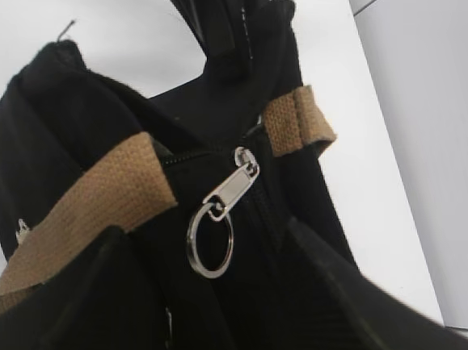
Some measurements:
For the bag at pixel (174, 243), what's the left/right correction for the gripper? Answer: Just about 10 millimetres left.
